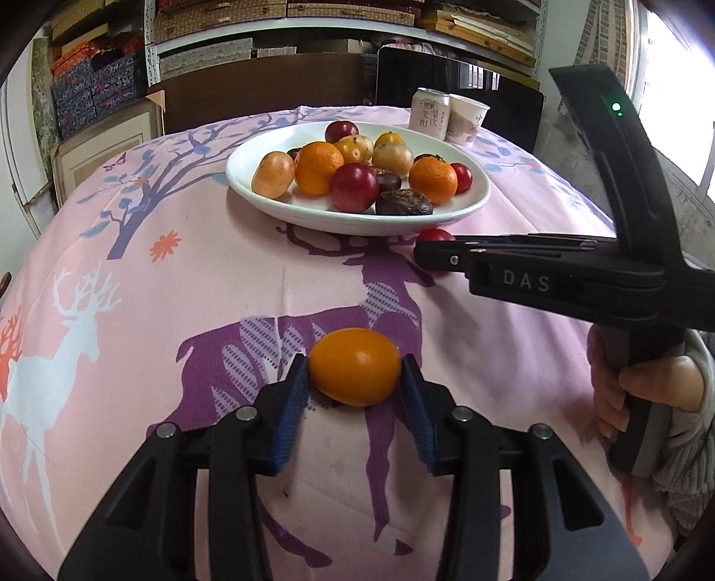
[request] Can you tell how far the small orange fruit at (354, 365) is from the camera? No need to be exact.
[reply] 10 cm from the camera.
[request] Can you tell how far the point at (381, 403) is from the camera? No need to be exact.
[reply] 13 cm from the camera.
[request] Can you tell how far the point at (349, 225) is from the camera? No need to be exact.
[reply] 16 cm from the camera.
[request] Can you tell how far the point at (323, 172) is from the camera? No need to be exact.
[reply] 20 cm from the camera.
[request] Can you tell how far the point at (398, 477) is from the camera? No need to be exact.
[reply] 10 cm from the camera.
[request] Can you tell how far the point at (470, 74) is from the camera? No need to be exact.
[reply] 188 cm from the camera.
